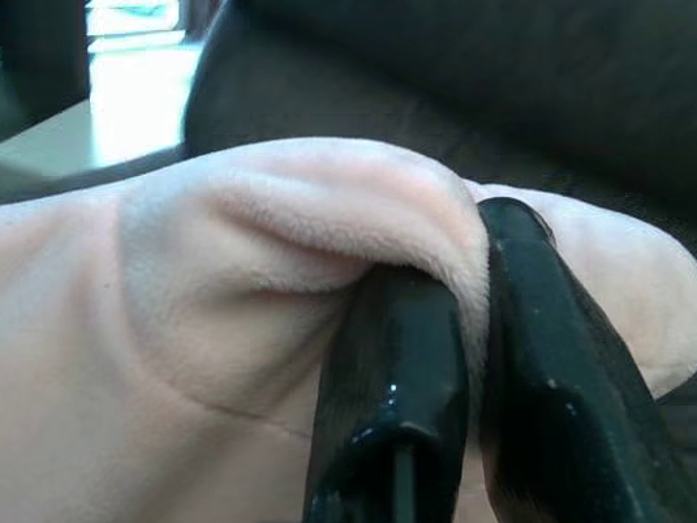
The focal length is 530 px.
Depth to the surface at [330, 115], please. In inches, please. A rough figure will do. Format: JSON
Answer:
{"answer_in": 19}
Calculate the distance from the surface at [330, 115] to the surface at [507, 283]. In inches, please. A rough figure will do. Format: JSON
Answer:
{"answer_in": 18}
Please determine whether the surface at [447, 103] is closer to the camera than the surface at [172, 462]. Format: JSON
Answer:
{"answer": false}
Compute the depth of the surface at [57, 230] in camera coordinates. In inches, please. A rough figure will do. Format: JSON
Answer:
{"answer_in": 4}
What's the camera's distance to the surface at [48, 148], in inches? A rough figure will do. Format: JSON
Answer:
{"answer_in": 37}
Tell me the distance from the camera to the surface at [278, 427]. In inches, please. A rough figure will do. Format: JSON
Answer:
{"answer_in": 3}
